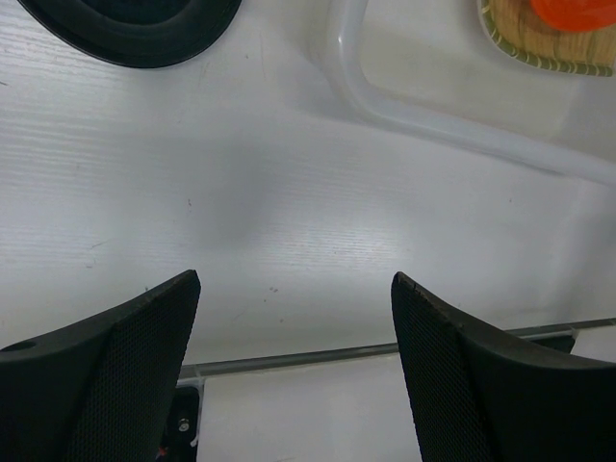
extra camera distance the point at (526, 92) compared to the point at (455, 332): 32 cm.
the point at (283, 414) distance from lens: 45 cm.
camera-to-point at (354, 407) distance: 49 cm.
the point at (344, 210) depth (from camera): 38 cm.
